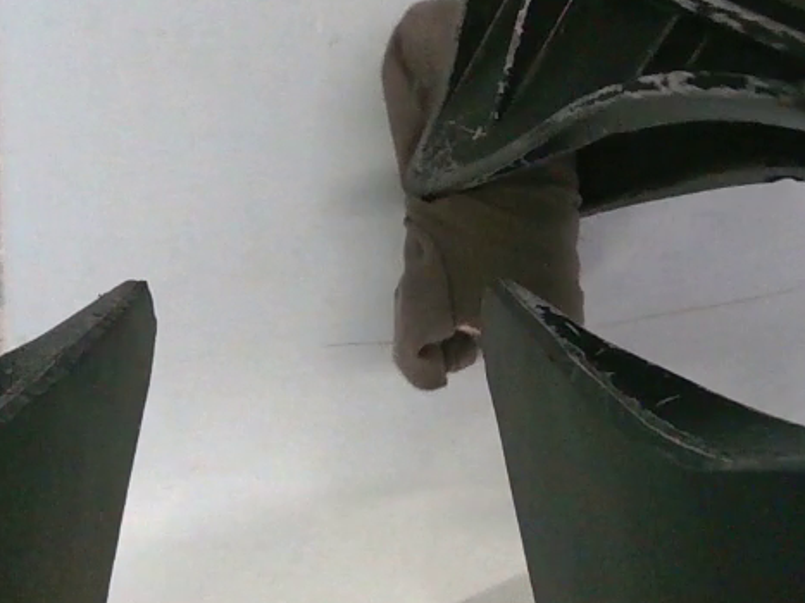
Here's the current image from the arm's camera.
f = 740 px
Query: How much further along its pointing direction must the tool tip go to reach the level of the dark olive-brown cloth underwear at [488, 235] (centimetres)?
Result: 3.8 centimetres
